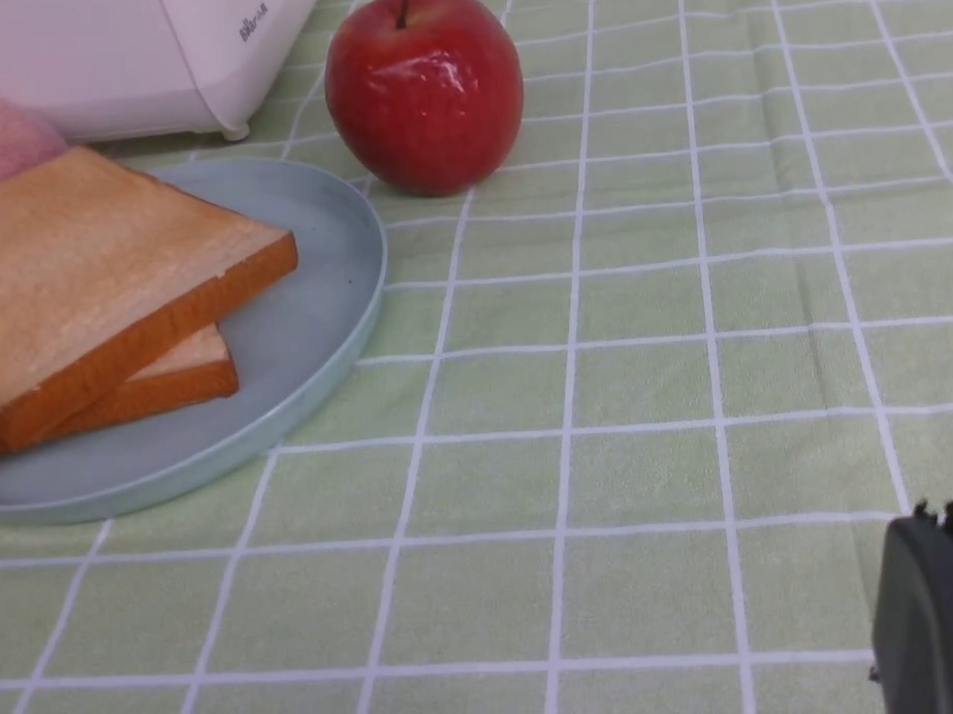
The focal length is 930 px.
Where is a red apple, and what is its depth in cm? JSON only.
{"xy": [423, 70], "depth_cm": 35.0}
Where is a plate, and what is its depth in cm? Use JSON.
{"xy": [97, 475], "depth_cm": 30.5}
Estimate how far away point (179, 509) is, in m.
0.293
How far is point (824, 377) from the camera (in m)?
0.292
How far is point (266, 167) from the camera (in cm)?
39.8
